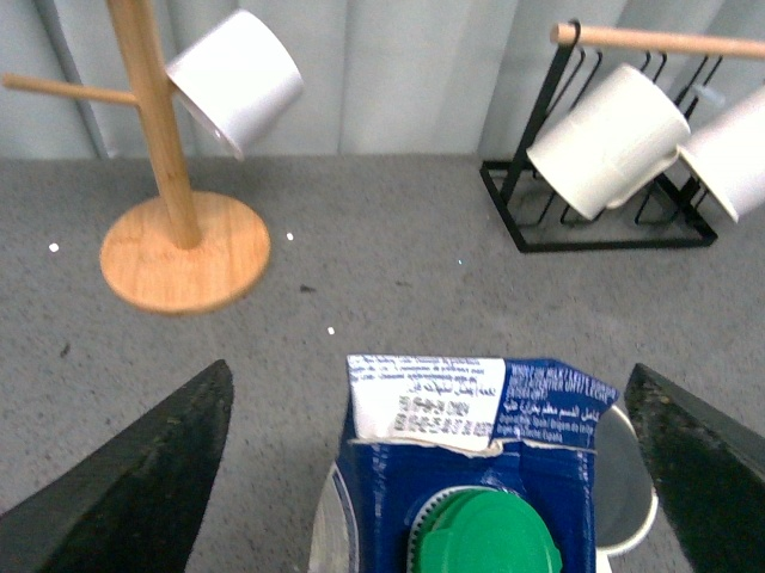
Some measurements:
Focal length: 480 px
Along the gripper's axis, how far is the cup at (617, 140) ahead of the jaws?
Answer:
around 29.7cm
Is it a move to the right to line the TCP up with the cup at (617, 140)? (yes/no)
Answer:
yes
